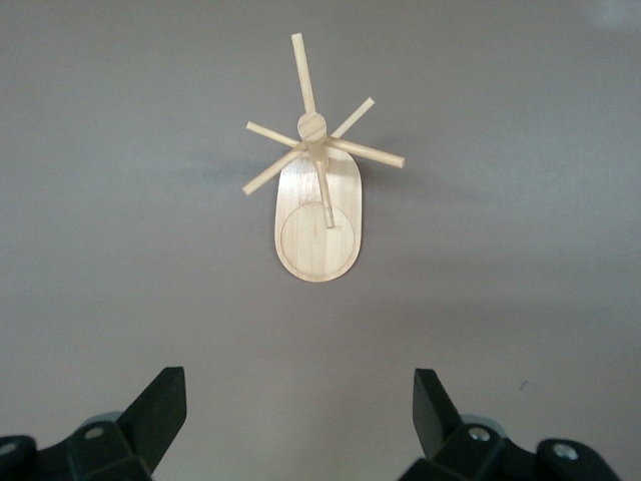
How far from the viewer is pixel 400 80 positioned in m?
0.605

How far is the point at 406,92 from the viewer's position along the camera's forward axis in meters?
0.607

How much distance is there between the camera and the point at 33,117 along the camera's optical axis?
2.027 feet

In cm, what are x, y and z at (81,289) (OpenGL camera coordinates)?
(-40.5, -7.4, -64.4)

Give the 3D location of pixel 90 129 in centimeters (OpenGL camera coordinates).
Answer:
(-37.4, 18.5, -61.8)

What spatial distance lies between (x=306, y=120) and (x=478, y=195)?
0.393 metres

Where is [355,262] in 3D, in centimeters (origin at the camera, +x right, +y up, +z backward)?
(5.1, -2.8, -63.1)

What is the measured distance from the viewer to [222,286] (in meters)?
0.640

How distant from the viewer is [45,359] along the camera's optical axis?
0.658 m

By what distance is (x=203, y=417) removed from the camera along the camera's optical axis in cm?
66.4

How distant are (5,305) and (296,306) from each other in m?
0.492

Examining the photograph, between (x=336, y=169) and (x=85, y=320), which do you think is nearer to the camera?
(x=336, y=169)

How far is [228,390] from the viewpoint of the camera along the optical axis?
0.658m

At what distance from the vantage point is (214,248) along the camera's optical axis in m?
0.634

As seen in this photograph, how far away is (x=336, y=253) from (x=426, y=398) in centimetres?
49.5

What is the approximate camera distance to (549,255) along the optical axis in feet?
2.056

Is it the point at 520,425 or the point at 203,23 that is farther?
the point at 520,425

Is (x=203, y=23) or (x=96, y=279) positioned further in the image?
(x=96, y=279)

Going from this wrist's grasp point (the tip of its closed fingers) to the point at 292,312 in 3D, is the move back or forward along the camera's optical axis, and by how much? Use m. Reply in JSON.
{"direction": "forward", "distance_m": 0.478}

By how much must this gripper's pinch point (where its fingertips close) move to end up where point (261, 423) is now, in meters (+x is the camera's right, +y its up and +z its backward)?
(-0.096, -0.244, -0.499)

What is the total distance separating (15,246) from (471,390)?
31.42 inches

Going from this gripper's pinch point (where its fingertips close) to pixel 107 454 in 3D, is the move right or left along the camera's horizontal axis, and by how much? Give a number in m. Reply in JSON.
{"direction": "left", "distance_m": 0.043}

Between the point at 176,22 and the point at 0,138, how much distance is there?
342 millimetres

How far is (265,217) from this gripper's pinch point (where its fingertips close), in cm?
48.3

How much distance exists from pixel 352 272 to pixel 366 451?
1.030 ft
